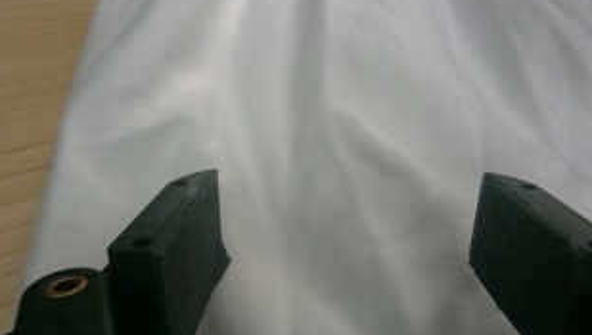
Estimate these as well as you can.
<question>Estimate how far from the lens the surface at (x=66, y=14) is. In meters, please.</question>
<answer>0.184 m</answer>
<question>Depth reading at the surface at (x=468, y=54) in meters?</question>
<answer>0.155 m</answer>
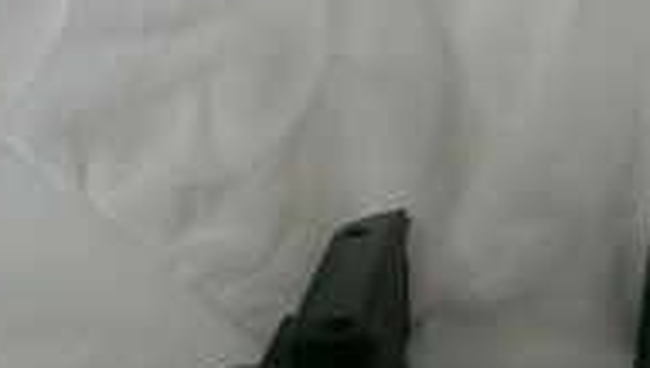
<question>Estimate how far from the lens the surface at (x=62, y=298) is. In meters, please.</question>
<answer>0.138 m</answer>
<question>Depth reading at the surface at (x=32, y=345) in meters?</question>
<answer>0.133 m</answer>
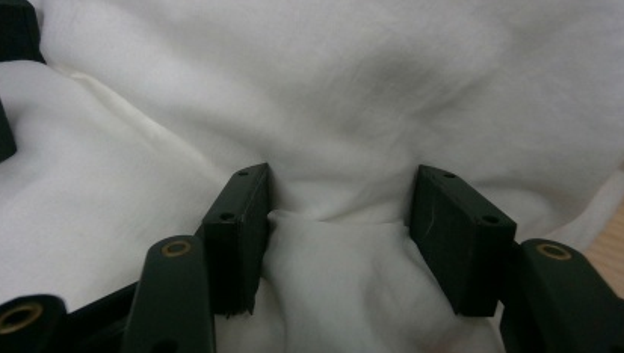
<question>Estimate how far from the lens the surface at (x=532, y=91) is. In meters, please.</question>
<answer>0.085 m</answer>
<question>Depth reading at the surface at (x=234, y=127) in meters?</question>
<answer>0.090 m</answer>
